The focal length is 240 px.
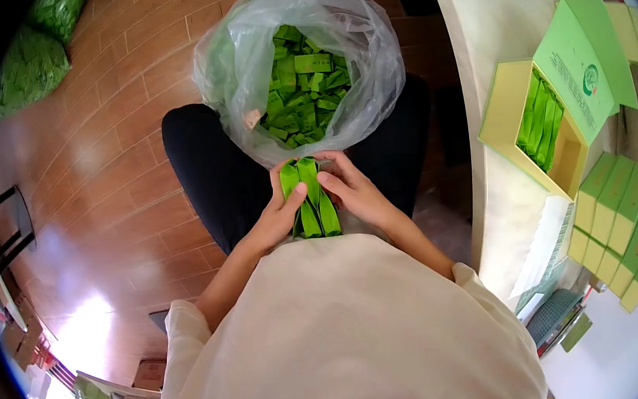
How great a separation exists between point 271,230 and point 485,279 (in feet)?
1.300

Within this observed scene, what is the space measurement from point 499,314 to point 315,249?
0.239 meters

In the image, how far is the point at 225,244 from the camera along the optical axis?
43.9 centimetres

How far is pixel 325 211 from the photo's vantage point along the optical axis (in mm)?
334

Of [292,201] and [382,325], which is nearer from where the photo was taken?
[382,325]

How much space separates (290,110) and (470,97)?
0.489 metres

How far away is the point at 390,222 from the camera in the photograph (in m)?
0.307

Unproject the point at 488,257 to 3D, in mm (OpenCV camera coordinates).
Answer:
(298, 103, 335)

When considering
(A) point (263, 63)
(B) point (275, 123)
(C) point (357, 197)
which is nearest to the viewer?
(C) point (357, 197)

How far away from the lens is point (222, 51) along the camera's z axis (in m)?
0.483

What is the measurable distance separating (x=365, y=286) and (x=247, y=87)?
0.434 metres

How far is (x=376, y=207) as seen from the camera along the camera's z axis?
12.13 inches

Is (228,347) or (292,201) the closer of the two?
(228,347)

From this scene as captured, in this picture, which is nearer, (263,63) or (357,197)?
(357,197)

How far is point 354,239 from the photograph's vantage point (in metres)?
0.311

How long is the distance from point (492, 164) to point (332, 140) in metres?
0.308

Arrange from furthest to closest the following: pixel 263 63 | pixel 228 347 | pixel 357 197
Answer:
pixel 263 63 → pixel 357 197 → pixel 228 347

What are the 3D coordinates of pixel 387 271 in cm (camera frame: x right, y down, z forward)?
(8.0, 8.5, 26.1)

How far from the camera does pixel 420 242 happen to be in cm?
30.8

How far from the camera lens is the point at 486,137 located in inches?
9.48

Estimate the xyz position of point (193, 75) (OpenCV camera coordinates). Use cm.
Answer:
(-31.3, -30.2, 47.1)

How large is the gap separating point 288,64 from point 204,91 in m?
0.247

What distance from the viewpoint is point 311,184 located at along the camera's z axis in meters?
0.330
